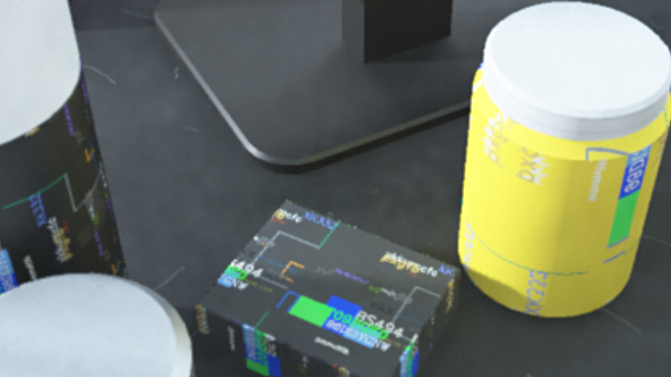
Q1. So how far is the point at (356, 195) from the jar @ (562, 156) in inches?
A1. 5.8 inches

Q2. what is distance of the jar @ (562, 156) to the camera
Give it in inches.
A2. 15.8 inches

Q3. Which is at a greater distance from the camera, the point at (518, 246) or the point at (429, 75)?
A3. the point at (429, 75)

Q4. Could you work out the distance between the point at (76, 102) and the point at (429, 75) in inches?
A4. 10.4 inches

